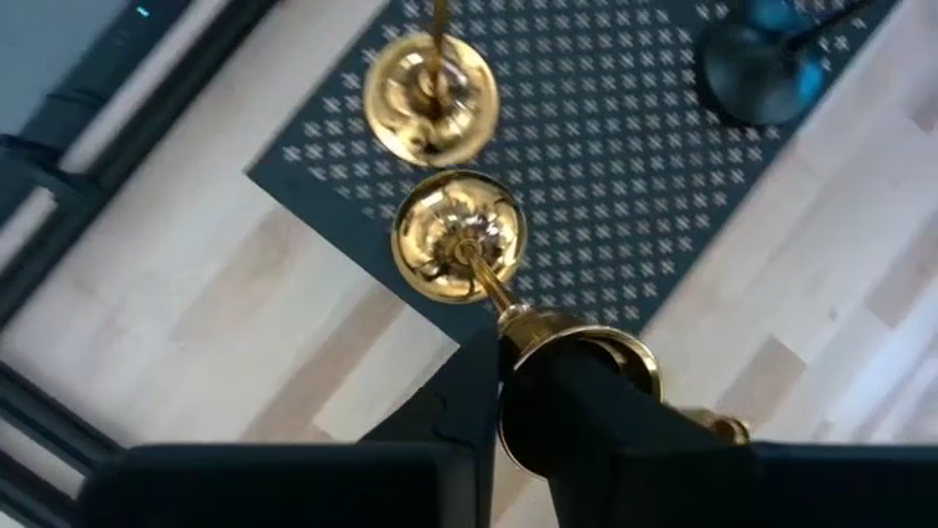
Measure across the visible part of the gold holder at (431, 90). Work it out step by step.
Real span ≈ 6.9 cm
Edge pixels: (393, 42), (470, 158)
Apparent span = √((470 - 393)² + (158 - 42)²) = 139 px
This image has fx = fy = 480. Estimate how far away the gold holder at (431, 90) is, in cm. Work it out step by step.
Depth = focal length · real span / apparent span = 480 · 6.9 / 139 = 23.8 cm
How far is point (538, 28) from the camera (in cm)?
25.0
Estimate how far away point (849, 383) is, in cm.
42.9
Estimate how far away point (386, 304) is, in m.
0.386
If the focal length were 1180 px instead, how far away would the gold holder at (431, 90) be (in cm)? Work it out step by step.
Depth = focal length · real span / apparent span = 1180 · 6.9 / 139 = 58.6 cm
